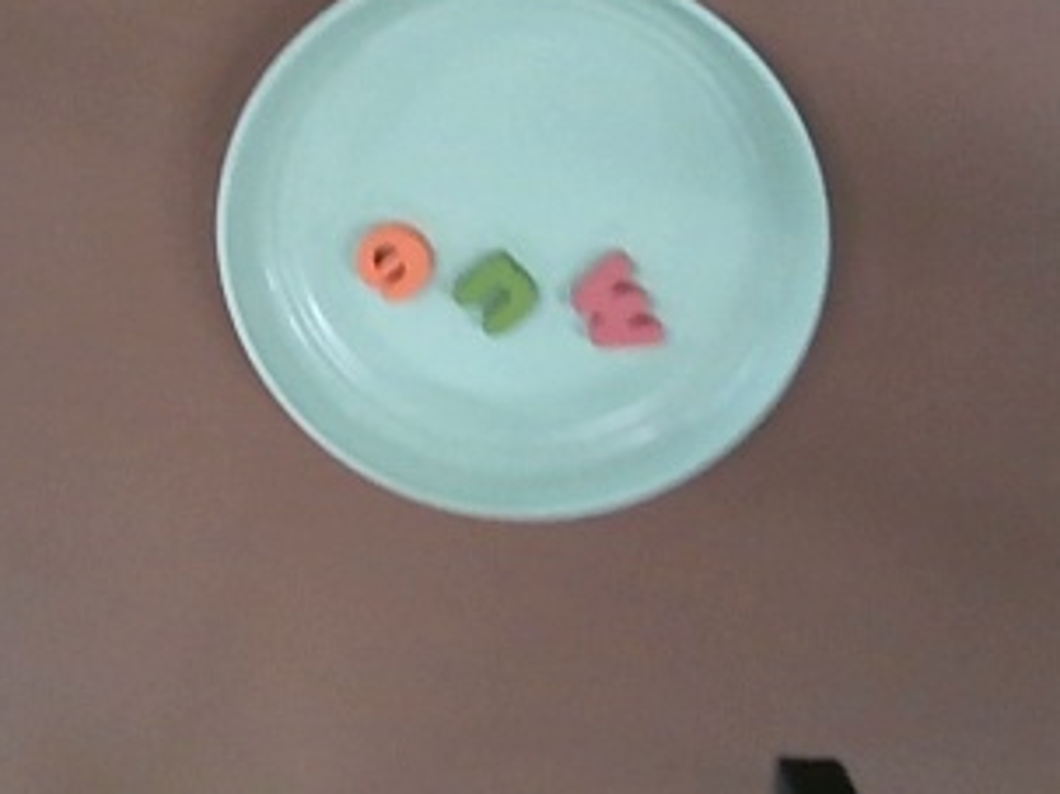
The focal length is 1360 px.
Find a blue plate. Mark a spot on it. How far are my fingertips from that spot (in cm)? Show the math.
Where the fingertips would meet: pixel (391, 788), depth ≈ 16.4 cm
Blue plate: pixel (536, 106), depth ≈ 44.2 cm
Forward = object depth - fingertip depth = 44.2 - 16.4 = 27.8 cm
Right of the fingertips ≈ 2.9 cm
Down from the fingertips ≈ -12.1 cm
Total distance = √(forward² + right² + down²) = √(27.8² + 2.9² + (-12.1)²) = 30.5 cm
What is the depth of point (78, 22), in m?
0.448
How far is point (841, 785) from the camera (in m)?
0.138
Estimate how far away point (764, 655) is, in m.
0.527
